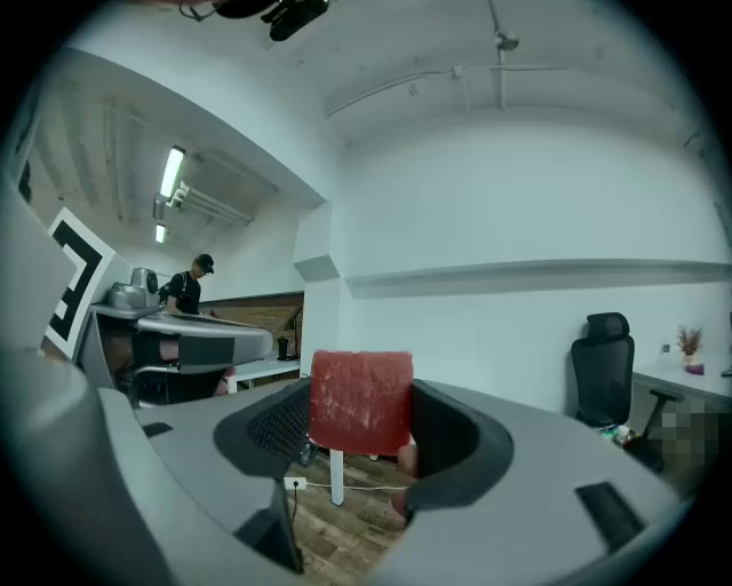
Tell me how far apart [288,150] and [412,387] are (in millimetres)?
1579

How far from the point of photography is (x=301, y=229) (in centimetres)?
144.2

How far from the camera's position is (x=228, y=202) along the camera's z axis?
240.7 centimetres

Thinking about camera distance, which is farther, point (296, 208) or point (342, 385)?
point (296, 208)

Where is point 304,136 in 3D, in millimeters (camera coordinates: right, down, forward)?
(-525, -1328, 1131)

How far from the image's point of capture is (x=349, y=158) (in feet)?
5.12

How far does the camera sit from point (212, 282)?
117.20 inches

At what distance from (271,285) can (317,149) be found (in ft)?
4.89

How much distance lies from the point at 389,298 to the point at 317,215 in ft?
3.04

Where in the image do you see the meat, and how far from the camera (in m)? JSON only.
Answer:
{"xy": [360, 401], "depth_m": 0.087}

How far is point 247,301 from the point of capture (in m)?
2.37

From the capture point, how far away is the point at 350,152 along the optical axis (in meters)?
1.57

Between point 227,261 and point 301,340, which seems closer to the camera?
point 301,340

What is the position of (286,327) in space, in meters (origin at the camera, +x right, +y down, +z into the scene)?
(-0.758, 0.335, 1.538)

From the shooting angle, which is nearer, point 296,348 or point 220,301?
point 296,348

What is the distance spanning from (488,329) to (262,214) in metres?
3.12

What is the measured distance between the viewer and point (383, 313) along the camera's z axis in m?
1.33

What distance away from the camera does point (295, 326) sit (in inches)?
62.54
